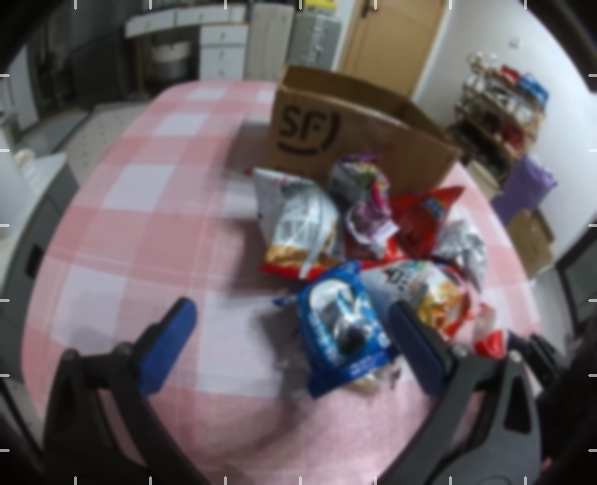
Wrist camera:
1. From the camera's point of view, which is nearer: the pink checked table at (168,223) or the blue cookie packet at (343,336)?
The blue cookie packet
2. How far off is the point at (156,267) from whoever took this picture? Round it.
8 in
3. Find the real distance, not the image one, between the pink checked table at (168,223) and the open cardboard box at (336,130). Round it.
8 in
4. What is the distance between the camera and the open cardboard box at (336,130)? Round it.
9 in
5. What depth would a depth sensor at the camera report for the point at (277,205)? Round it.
8 in
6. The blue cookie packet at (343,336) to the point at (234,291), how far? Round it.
4 in
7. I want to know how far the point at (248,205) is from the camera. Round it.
11 in
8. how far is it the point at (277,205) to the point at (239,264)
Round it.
3 in
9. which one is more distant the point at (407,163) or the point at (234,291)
The point at (407,163)
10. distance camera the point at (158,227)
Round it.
9 in
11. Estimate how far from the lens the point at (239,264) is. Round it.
9 in
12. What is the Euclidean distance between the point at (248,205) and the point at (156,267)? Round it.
5 in
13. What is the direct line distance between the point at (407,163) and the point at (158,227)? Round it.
12 in
